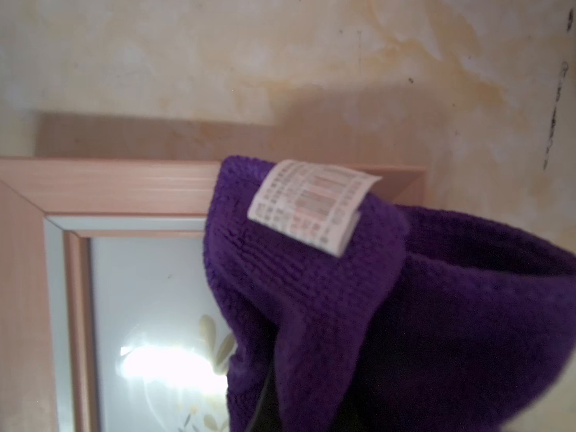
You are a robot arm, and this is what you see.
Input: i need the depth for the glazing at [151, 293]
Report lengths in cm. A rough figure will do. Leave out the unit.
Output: 10
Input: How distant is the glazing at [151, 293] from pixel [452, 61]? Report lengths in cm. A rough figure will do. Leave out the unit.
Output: 15
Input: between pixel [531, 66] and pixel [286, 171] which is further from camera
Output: pixel [531, 66]
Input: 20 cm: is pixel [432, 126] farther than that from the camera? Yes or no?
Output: No.
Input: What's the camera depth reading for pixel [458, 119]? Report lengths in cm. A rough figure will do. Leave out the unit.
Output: 11
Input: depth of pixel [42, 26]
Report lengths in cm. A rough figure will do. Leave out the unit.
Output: 10
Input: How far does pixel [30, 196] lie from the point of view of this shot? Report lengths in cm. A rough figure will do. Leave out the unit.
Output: 9
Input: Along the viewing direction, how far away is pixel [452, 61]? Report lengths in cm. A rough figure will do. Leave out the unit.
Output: 11
